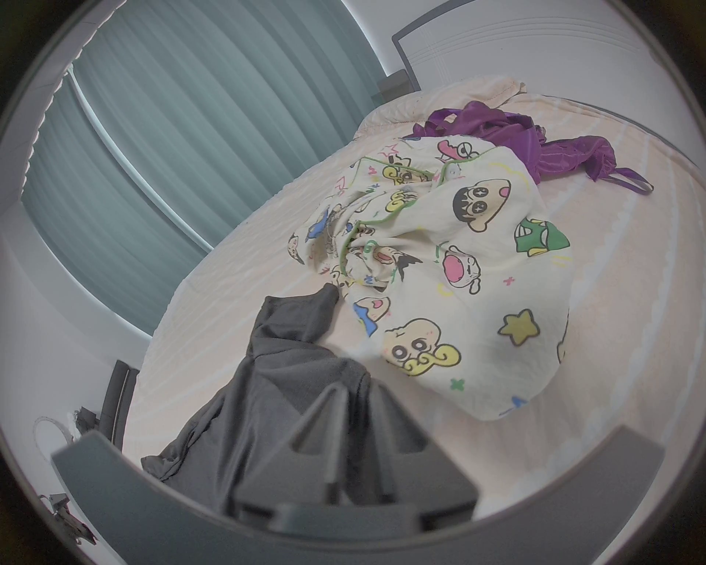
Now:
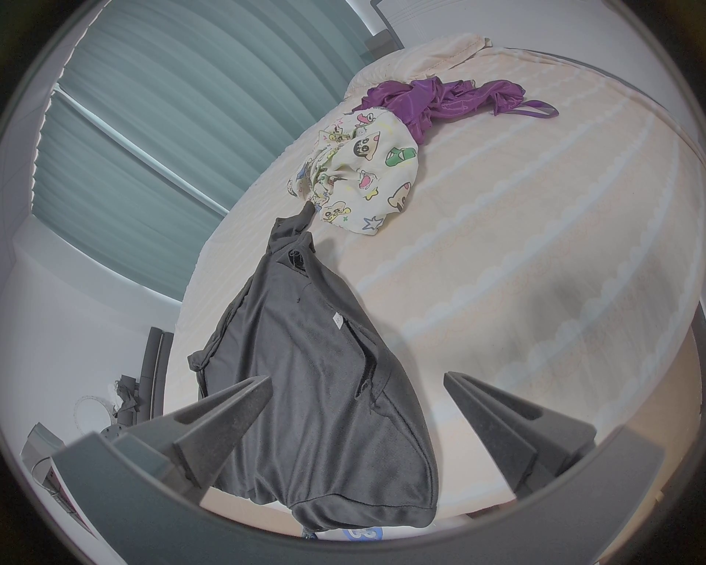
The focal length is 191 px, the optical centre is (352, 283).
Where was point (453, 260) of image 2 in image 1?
out of view
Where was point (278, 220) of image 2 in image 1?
[270, 299]
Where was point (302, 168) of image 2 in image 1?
[319, 219]
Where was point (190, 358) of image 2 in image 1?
[144, 461]
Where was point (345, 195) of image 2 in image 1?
[436, 306]
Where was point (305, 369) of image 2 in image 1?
out of view
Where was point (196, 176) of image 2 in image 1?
[183, 204]
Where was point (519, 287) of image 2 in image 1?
out of view
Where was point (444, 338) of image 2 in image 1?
out of view
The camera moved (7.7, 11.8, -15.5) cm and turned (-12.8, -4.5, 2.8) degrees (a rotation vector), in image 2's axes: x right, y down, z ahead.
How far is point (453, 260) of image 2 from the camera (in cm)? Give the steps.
Same point in image 1: out of view, so can't triangulate
Estimated depth ≈ 17.7 cm
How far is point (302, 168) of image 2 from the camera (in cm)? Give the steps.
Same point in image 1: (319, 219)
Lens distortion: too large to triangulate
Estimated depth ≈ 35.6 cm
